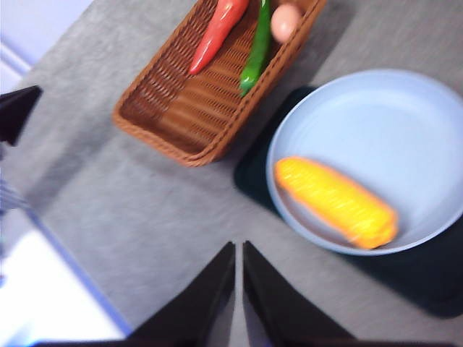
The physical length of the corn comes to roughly 13 cm.
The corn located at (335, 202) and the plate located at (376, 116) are 13 cm apart.
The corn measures 5 cm across.
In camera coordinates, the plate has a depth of 36 cm.
